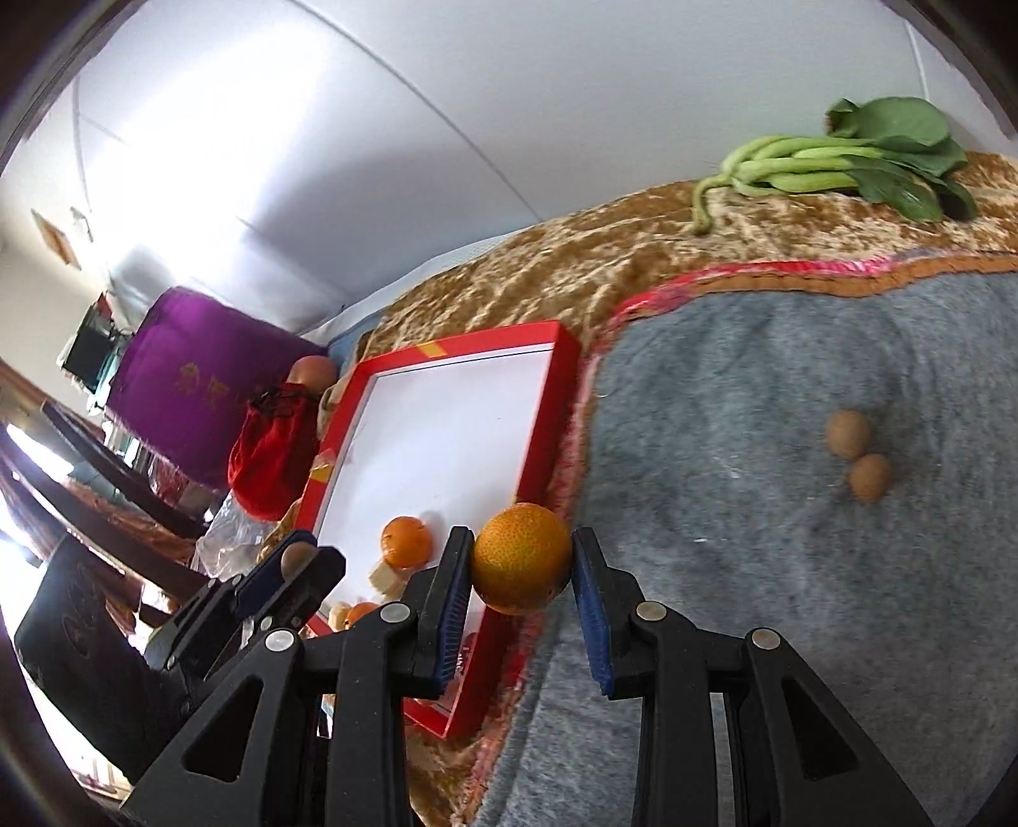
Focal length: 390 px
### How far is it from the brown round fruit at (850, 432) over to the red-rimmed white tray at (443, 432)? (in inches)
10.4 inches

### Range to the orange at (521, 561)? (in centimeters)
9.8 centimeters

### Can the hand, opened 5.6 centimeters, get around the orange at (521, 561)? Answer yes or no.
yes

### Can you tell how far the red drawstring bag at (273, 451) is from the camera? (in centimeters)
37.5 centimeters

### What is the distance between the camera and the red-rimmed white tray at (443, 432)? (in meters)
0.298 meters

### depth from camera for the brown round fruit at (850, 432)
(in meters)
0.120 meters

